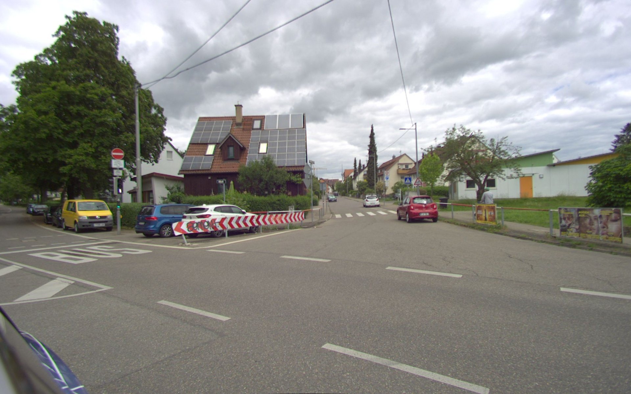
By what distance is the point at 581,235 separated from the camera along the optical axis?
974 centimetres

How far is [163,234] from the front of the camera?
15.6 m

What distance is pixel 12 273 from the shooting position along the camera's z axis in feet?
25.8

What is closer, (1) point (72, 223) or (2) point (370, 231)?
(2) point (370, 231)

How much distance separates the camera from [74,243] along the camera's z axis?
14720 millimetres

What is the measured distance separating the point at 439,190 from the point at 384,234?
48.3 metres

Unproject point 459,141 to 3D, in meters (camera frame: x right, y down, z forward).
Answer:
(13.27, -4.74, 29.24)

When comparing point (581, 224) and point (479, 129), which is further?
point (479, 129)

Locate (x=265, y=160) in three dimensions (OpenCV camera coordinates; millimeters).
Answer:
(-3278, -2526, 23712)

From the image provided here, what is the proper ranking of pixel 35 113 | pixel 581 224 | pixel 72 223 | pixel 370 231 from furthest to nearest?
pixel 35 113, pixel 72 223, pixel 370 231, pixel 581 224

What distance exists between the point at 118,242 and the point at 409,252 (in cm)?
1236

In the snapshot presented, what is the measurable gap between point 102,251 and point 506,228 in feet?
50.1

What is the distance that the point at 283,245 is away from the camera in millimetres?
11217

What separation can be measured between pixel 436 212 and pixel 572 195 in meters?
20.0

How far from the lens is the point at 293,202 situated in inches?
965

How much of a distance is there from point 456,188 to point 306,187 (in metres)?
22.7

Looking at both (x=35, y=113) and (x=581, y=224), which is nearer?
(x=581, y=224)

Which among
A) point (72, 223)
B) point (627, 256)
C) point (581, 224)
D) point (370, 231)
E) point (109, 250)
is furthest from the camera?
point (72, 223)

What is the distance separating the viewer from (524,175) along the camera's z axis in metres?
28.5

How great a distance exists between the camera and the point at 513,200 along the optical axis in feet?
97.9

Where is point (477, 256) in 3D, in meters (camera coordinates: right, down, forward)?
(4.15, 1.46, 8.16)

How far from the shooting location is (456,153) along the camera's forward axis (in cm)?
2901

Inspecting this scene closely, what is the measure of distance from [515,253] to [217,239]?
438 inches
